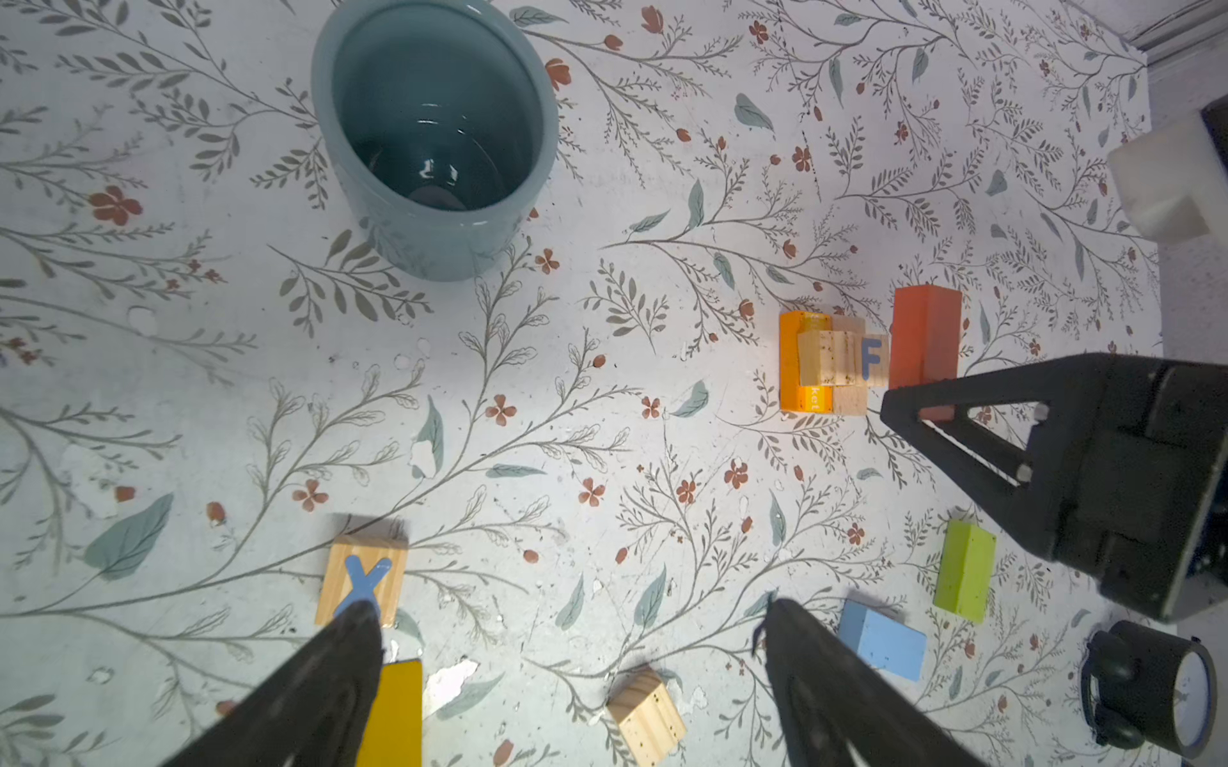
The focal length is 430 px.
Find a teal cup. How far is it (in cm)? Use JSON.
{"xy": [437, 113], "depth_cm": 19.3}
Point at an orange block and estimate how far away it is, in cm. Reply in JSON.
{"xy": [927, 307], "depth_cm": 20.3}
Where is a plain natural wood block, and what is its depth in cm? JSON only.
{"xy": [641, 709], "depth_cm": 21.5}
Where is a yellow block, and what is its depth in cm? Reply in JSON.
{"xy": [390, 709], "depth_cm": 18.0}
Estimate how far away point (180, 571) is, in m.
0.169
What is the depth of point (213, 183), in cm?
17.9
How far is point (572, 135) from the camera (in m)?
0.235
